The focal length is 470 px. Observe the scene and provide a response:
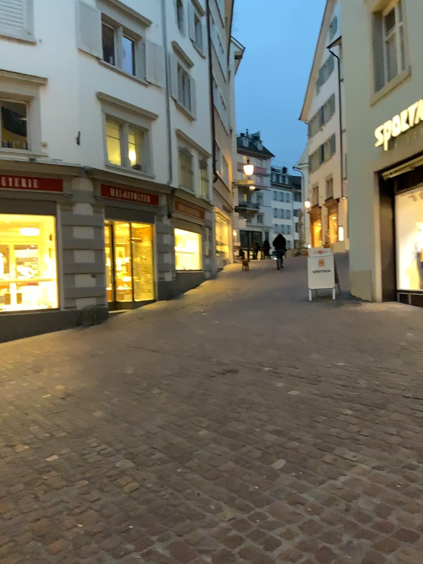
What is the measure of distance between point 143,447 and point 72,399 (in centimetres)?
173

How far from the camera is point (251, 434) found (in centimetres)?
321

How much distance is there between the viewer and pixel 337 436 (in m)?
2.98

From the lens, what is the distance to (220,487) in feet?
8.39

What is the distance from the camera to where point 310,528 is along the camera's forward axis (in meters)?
2.08

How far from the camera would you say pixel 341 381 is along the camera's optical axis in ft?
13.3

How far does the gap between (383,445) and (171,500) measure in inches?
50.4

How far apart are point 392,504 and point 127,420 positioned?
88.5 inches

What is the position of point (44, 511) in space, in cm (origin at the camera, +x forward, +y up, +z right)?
(258, -130, -92)

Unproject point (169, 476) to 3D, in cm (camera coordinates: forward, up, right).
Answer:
(277, -118, -24)

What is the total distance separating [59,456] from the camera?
3.29 meters

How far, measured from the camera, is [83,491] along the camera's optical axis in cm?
273

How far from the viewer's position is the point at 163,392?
14.7ft

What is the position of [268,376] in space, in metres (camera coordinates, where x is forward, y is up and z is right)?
(4.47, -0.96, 0.56)

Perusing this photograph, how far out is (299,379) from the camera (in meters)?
4.27
